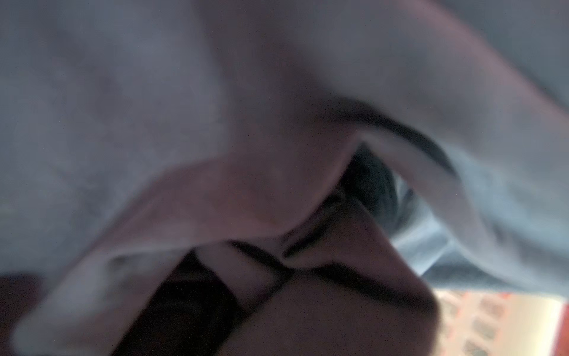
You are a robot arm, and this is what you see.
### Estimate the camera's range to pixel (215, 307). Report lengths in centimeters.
6.5cm

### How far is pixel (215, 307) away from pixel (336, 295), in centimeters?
3.9cm

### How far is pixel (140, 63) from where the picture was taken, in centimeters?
5.2cm

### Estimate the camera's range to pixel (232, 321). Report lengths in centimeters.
6.4cm

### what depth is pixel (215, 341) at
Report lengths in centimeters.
6.1cm

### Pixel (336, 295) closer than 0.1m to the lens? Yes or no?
Yes

